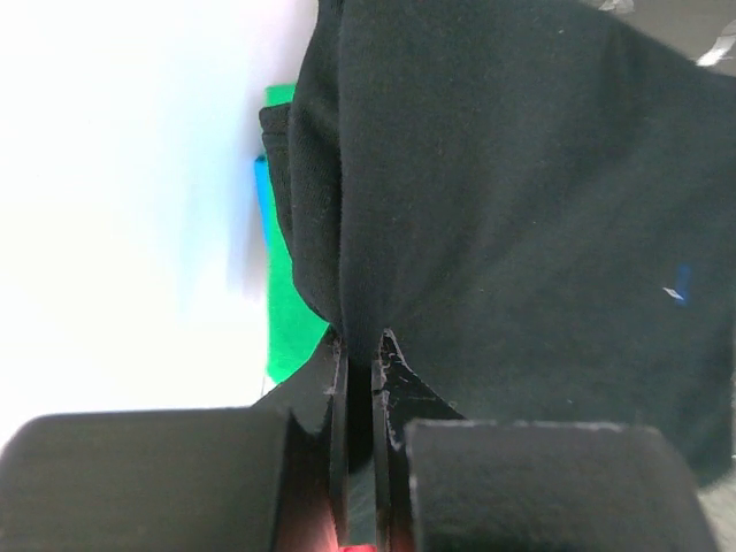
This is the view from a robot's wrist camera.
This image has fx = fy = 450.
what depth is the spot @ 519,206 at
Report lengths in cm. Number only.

24.9

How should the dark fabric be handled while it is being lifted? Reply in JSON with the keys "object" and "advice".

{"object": "dark fabric", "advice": "Keep a firm pinch on the fold and lift slowly so the fabric does not slip or snag on anything nearby."}

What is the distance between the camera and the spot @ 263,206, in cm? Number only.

32.0

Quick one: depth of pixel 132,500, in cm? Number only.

3.3

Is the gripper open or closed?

The gripper is nearly closed, with its fingertips pinching some fabric.

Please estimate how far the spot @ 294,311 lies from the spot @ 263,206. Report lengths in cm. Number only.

7.8

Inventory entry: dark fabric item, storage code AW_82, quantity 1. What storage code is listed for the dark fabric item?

AW_82

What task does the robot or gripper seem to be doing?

It seems to be picking up or moving a piece of dark cloth.

